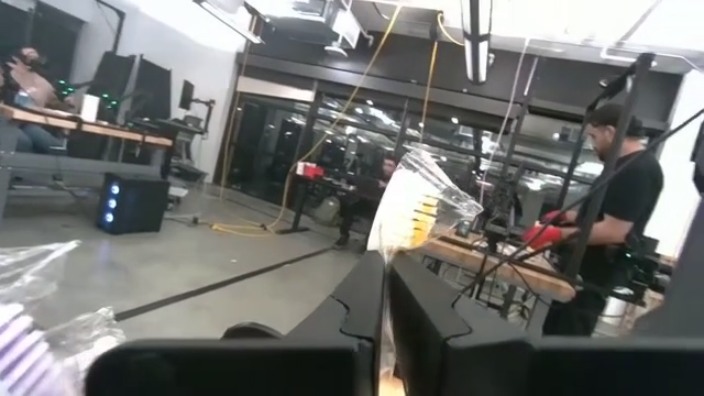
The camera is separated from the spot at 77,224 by 2.7 m.
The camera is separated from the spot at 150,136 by 3.3 m.
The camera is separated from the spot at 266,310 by 2.3 m.
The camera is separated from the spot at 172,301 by 2.1 m.
